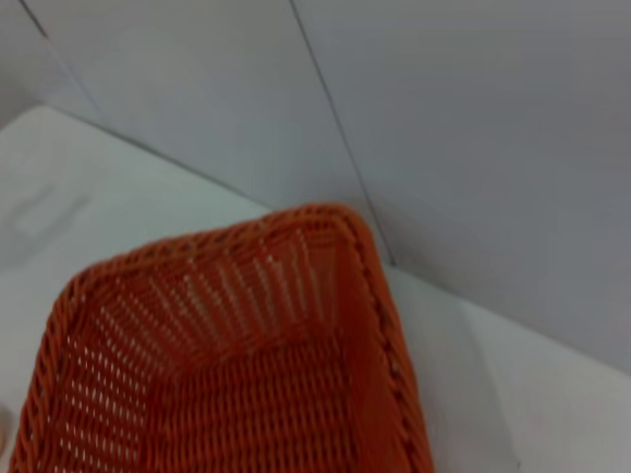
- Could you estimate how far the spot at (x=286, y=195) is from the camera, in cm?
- 51.5 centimetres
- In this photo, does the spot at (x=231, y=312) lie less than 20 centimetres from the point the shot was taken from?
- No
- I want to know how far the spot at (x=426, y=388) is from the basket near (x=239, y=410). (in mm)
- 120 millimetres
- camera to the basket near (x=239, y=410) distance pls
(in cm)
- 42.2 centimetres
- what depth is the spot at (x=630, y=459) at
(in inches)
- 13.1 inches
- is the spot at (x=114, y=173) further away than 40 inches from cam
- No
